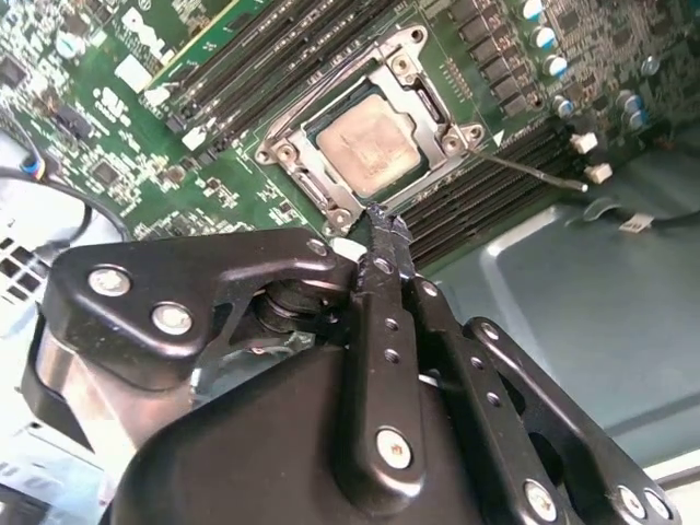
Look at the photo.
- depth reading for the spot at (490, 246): 255 mm
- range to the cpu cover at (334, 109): 210 mm
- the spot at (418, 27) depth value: 191 mm
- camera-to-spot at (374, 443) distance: 62 mm
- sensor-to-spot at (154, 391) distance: 68 mm
